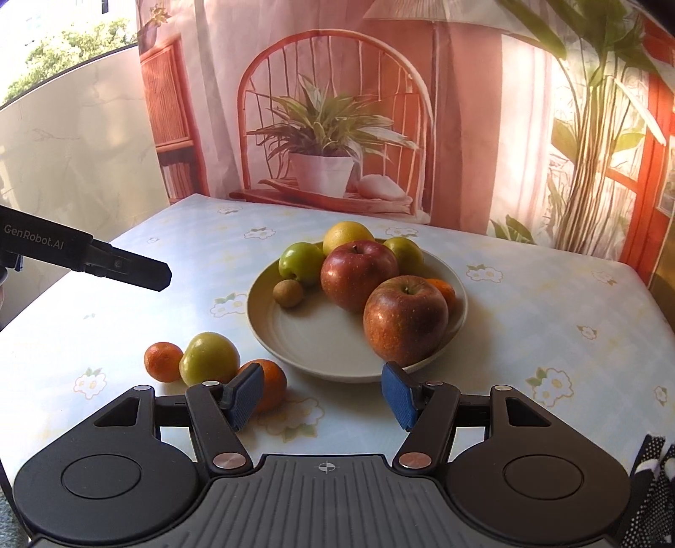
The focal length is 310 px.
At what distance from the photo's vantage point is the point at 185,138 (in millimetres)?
665

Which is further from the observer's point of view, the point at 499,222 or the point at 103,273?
the point at 499,222

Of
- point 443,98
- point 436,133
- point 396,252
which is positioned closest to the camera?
point 396,252

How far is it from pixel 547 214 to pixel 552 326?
0.308m

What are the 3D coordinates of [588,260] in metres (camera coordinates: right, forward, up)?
(0.393, 0.341, 0.049)

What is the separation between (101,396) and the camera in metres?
0.223

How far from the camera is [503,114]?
380 millimetres

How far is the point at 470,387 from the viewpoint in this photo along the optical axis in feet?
0.691

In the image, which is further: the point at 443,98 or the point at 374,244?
the point at 443,98

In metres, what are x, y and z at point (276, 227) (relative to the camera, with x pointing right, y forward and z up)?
(-0.068, 0.460, 0.098)

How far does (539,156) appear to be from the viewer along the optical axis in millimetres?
391

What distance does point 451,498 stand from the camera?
45 millimetres

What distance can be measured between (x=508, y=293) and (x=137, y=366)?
0.381 m

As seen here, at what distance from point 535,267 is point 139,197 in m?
1.129

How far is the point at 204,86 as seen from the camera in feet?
1.828

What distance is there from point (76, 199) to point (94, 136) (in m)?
0.223

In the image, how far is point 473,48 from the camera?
33.1 centimetres

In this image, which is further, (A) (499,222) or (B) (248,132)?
(B) (248,132)

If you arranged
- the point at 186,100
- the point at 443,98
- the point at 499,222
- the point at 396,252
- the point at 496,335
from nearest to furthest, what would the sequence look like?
the point at 496,335 < the point at 396,252 < the point at 443,98 < the point at 499,222 < the point at 186,100

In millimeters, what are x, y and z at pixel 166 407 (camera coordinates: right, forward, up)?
(-46, 80, -33)

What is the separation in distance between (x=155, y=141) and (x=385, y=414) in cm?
87.9

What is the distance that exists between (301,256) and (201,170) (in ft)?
1.860

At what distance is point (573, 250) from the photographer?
0.439m
